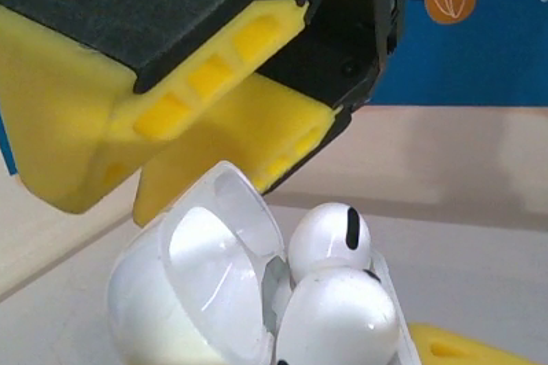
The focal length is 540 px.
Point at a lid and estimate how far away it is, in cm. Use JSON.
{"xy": [219, 231], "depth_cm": 7.4}
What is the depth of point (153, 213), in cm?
15.6
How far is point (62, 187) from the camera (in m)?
0.101
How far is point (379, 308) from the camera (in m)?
0.068
